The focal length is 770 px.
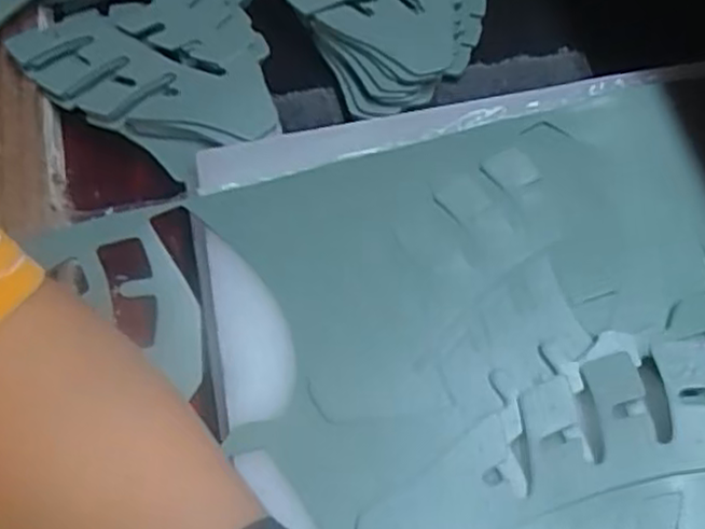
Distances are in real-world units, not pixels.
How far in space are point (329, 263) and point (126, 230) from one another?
0.328 ft

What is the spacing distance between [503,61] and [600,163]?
11.5 cm

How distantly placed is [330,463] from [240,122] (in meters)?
0.200

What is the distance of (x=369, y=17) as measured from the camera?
0.442 metres

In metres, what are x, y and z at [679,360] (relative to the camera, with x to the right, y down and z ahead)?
(0.138, 0.041, 0.316)

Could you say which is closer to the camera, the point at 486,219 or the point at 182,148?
the point at 486,219

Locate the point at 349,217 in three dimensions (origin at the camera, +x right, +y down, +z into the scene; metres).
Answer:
(-0.001, -0.023, 0.376)

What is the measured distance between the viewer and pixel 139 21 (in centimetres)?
47.9

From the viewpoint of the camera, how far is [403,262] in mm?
362

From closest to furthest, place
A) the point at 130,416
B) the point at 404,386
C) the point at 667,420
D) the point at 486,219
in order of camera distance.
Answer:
the point at 130,416 < the point at 667,420 < the point at 404,386 < the point at 486,219

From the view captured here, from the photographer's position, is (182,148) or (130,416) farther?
(182,148)

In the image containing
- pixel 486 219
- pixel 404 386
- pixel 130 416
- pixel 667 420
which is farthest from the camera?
pixel 486 219

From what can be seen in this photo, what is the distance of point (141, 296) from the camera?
1.250 ft

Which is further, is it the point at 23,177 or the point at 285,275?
the point at 23,177

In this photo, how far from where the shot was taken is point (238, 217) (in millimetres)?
381

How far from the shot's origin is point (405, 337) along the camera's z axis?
342 millimetres

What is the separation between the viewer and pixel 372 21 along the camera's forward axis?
44.1cm

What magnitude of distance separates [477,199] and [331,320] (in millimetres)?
91

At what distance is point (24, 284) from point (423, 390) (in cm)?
15.8

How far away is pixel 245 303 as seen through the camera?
0.359 meters

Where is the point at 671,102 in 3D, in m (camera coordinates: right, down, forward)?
(0.168, -0.085, 0.395)

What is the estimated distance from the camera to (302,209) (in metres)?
0.381

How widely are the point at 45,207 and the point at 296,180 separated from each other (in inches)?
5.27
